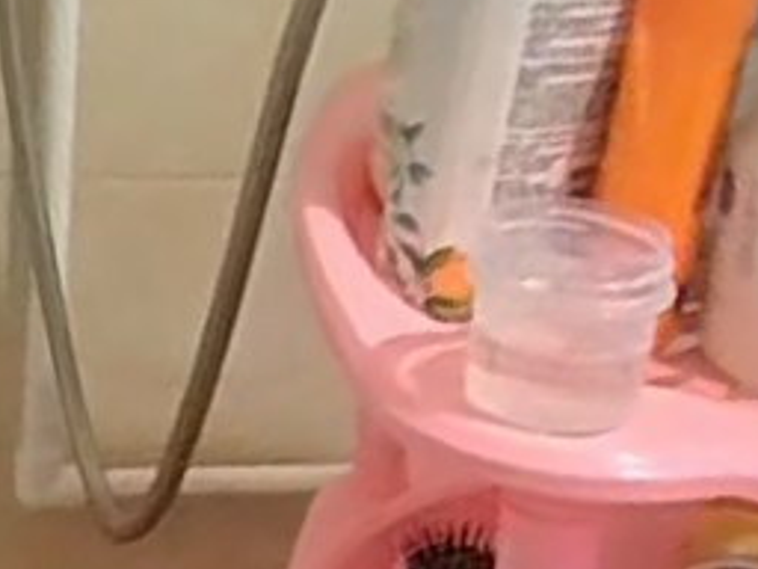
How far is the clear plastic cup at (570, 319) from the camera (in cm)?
46.9
